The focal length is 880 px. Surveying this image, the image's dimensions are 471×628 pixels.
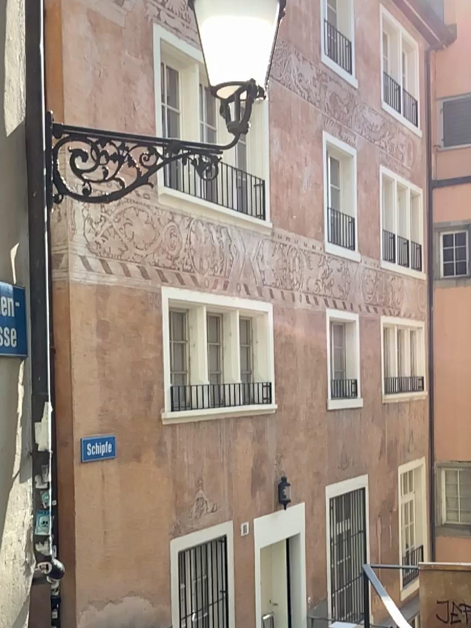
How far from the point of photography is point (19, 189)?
3.84m

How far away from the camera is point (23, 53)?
3835 mm

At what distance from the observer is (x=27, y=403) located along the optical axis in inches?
150

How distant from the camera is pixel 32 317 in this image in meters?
3.80

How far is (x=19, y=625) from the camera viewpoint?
12.1 feet

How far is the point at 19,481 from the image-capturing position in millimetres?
3728
